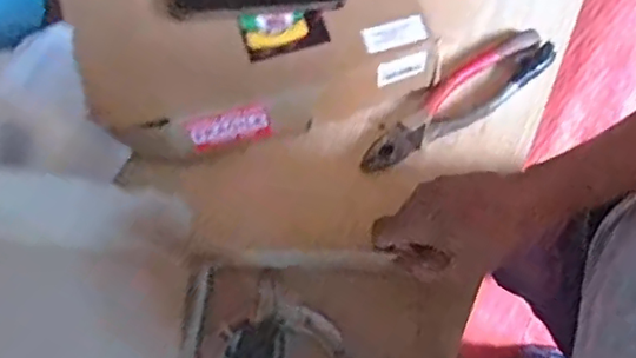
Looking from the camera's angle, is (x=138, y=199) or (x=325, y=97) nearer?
(x=138, y=199)

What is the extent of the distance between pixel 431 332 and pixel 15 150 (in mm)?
404

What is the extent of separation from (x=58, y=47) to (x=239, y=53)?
166mm

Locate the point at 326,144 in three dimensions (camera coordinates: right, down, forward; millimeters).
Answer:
(10, -35, 687)

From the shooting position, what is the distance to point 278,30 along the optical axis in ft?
2.15

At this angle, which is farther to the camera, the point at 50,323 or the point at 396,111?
the point at 396,111

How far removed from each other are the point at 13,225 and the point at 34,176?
0.04m

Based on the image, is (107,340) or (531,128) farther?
(531,128)

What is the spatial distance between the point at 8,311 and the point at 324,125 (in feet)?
1.03

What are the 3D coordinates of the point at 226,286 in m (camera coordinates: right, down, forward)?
(-0.081, 0.096, 0.648)

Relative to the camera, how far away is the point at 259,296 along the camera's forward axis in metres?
0.65

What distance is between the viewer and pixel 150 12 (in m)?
0.64

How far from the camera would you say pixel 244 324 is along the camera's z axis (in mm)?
642

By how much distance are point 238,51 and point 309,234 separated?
194 millimetres

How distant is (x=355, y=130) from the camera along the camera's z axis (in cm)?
68.9

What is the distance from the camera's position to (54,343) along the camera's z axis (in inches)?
23.93

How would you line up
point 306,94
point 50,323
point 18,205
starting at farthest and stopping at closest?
point 306,94, point 50,323, point 18,205

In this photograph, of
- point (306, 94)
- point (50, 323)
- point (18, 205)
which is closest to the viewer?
point (18, 205)

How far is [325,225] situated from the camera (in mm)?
701

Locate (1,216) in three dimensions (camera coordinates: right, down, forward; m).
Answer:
(-0.231, 0.026, 0.529)

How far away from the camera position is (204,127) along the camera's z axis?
0.66 m

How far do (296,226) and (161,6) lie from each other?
0.25m

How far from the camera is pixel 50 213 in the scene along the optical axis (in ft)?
1.78
